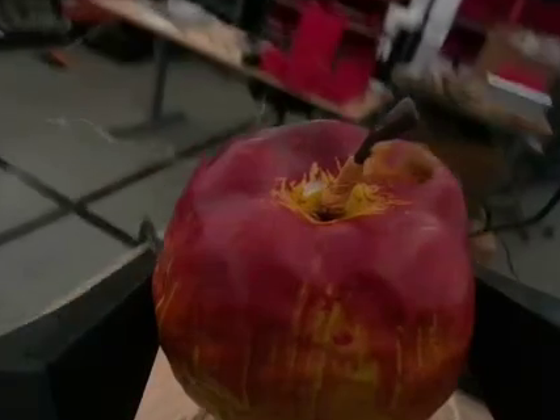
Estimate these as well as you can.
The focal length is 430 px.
(1) So how far away from us is the spot at (135,232) in this picture?
Solution: About 7.0 feet.
(2) camera to the spot at (175,7) distance pls
Solution: About 9.4 feet.
(3) Give a pixel on a red apple, and its distance along the optical axis in feet.
Solution: (315,276), 0.3 feet
